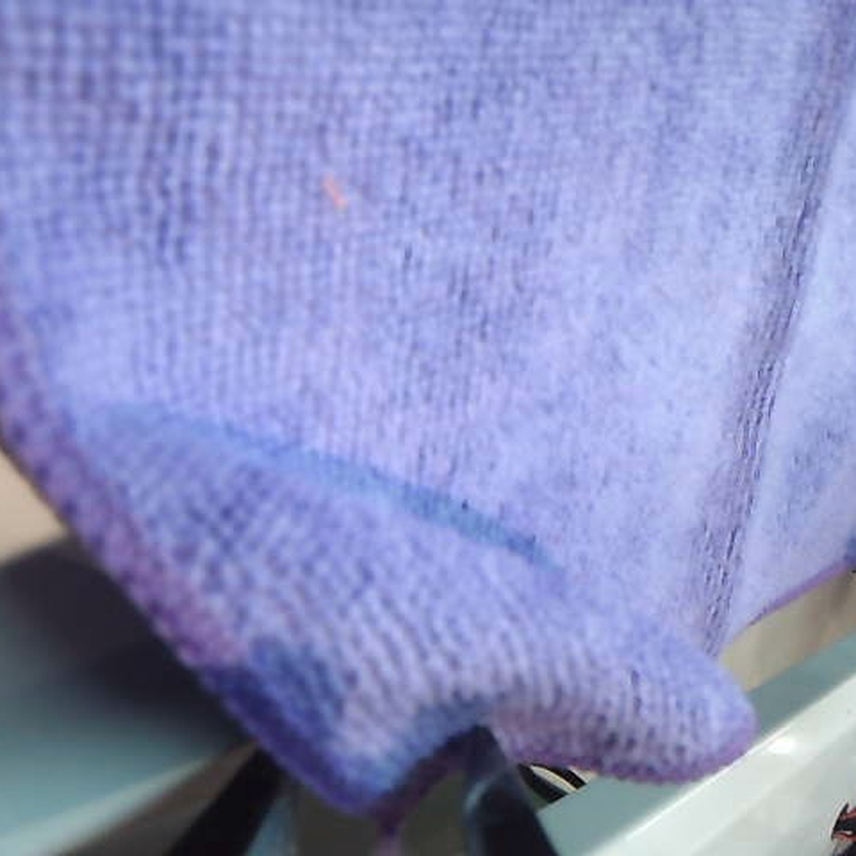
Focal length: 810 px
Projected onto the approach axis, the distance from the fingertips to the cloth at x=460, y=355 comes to 2.8 cm.
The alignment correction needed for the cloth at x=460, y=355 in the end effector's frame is 0.9 cm to the right and 3.9 cm up.
